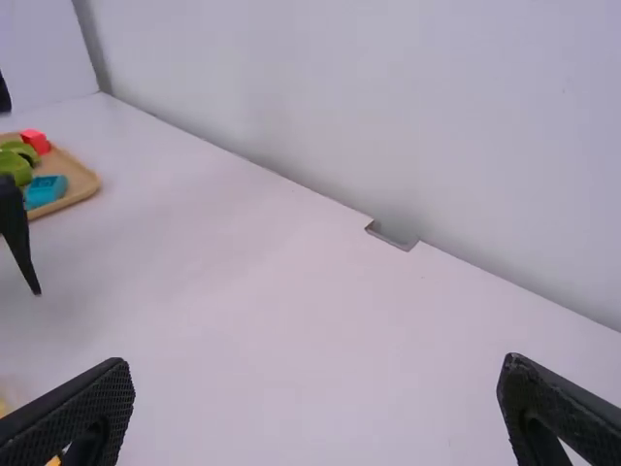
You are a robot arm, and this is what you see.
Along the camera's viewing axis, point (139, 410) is 29.3 centimetres out.
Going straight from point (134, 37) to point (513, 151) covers 68.2 centimetres.
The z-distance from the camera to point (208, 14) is 55.2 centimetres.
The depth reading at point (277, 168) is 61.1 centimetres.
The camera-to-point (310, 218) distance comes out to 49.6 centimetres.
